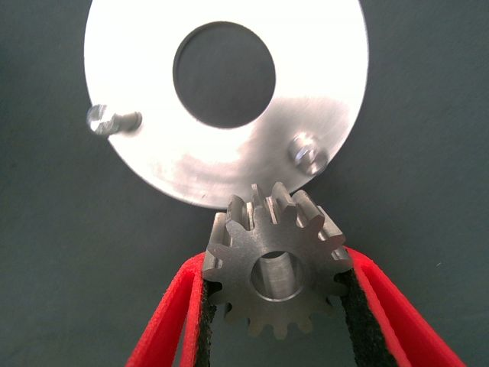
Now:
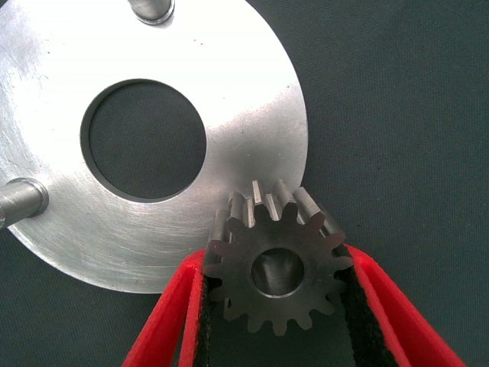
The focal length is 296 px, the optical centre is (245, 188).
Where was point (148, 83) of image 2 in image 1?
[233, 26]
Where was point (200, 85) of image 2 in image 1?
[277, 30]
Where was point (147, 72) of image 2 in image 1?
[234, 15]
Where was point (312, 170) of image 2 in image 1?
[363, 116]
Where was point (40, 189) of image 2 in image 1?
[137, 112]
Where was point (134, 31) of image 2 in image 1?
out of view
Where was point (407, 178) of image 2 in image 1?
[449, 133]
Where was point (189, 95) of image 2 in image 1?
[266, 39]
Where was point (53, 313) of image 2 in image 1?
[133, 215]
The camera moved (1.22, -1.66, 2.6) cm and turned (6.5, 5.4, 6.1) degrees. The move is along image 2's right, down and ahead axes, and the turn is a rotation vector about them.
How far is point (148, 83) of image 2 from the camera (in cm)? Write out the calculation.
In image 1: (233, 26)
Lens distortion: small
Corrected for the turn = (233, 26) rotated by (-6.5, -5.4, -6.1) degrees = (192, 69)
Shift in x = 192 − 148 = 44 px
Pixels from centre = 192 − 245 = -53 px
Depth = (focal length × move right − pixels from centre × move ahead) ÷ shift = (296 × 1.22 − (-53) × 2.6) ÷ 44 = (361.12 − (-137.8)) ÷ 44 = 498.92 ÷ 44 = 11.3 cm
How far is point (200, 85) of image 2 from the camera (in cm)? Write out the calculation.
In image 1: (277, 30)
Lens distortion: small
Corrected for the turn = (277, 30) rotated by (-6.5, -5.4, -6.1) degrees = (234, 70)
Shift in x = 234 − 200 = 34 px
Pixels from centre = 234 − 245 = -11 px
Depth = (focal length × move right − pixels from centre × move ahead) ÷ shift = (296 × 1.22 − (-11) × 2.6) ÷ 34 = (361.12 − (-28.6)) ÷ 34 = 389.72 ÷ 34 = 11.5 cm
